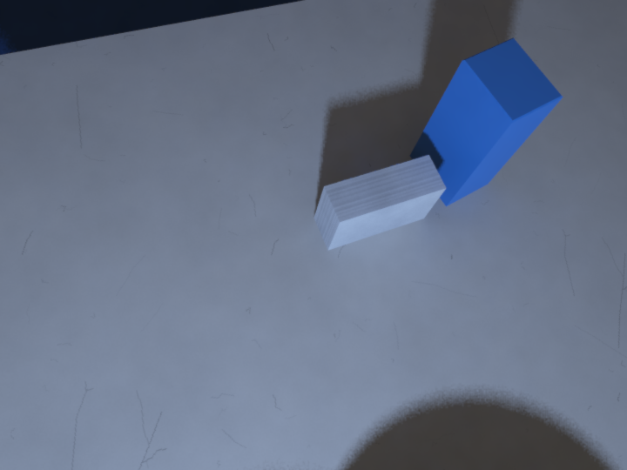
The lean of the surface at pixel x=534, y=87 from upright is 90°.
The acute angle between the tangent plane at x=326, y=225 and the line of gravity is 0°.
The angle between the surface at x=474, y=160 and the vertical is 0°.
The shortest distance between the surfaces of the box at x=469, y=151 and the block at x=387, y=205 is 14 mm.
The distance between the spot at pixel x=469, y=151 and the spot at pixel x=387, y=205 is 58 mm.
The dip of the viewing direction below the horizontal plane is 66°.
